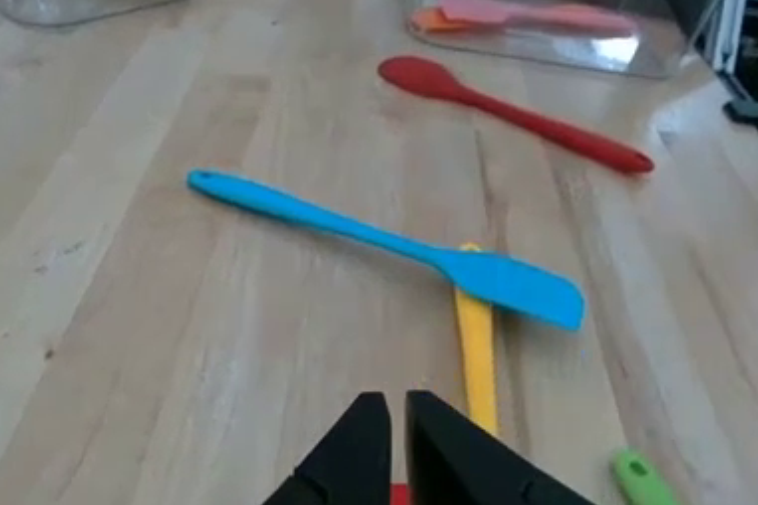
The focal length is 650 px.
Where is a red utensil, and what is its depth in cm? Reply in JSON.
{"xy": [420, 76], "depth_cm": 45.7}
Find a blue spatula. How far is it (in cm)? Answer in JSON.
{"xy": [500, 281], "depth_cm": 29.1}
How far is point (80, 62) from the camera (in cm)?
40.9
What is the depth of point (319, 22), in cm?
50.6
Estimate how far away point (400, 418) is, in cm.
24.6
